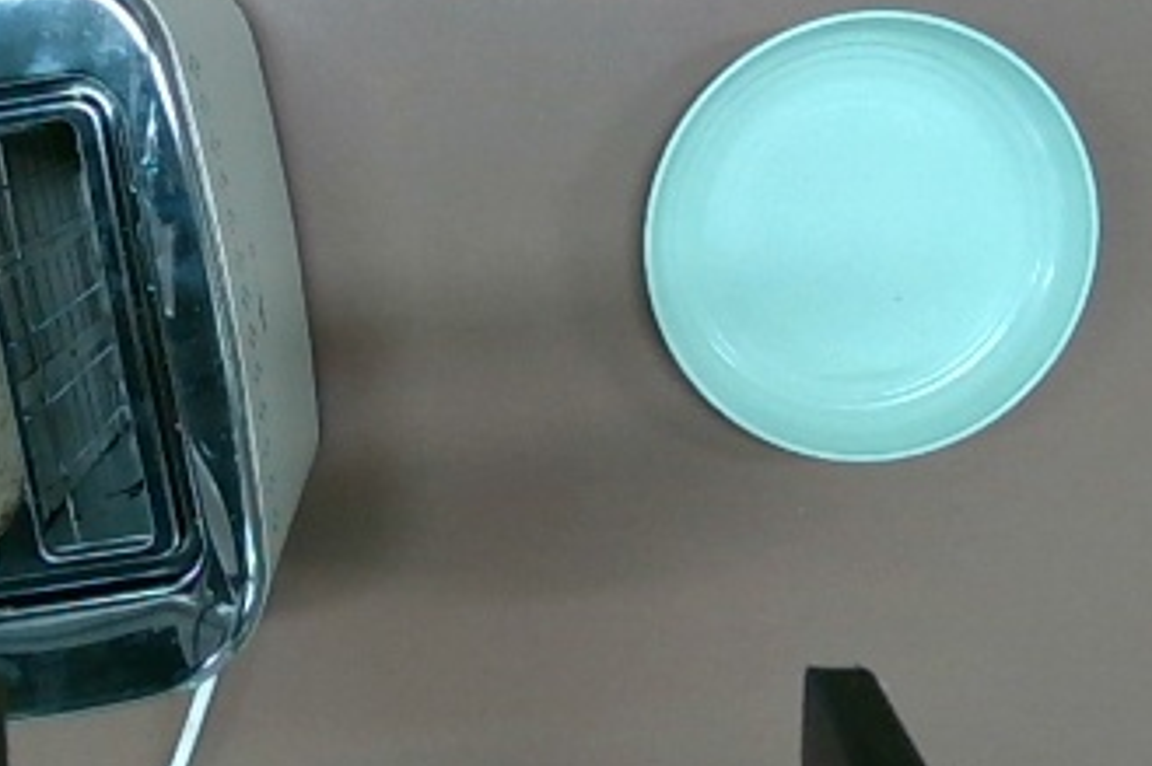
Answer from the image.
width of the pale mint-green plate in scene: 0.20 m.
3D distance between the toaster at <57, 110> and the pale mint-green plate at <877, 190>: 0.36 m.
